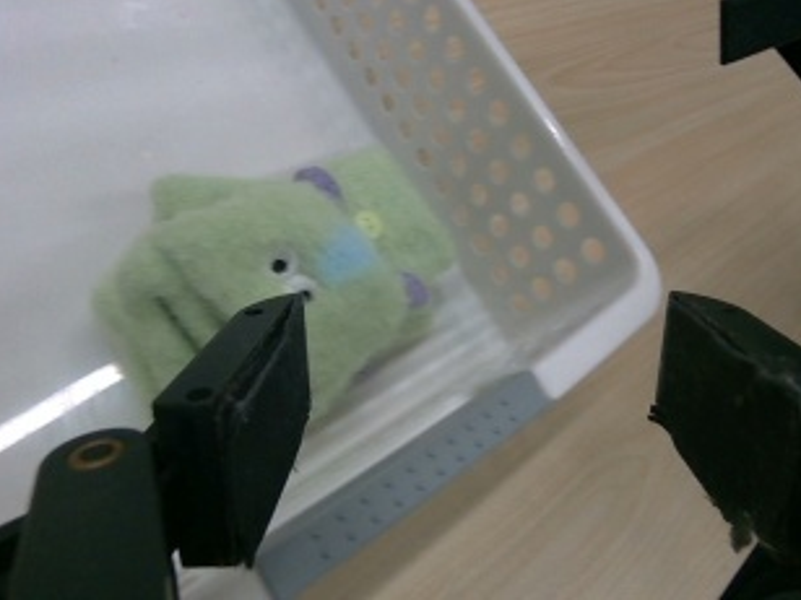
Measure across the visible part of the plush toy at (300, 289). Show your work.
Physical size ≈ 11.2 cm
Endpoints: (101, 315), (444, 271)
Size in the image = √((444 − 101)² + (315 − 271)²) = 346 px
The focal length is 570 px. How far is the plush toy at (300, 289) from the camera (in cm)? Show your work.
Depth = focal length × physical size ÷ size in the image = 570 × 11.2 ÷ 346 = 18.5 cm
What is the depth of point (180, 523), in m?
0.069
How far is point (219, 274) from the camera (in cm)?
15.2
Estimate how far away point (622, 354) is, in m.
0.274
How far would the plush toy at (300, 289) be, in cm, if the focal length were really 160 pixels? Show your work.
Depth = focal length × physical size ÷ size in the image = 160 × 11.2 ÷ 346 = 5.2 cm
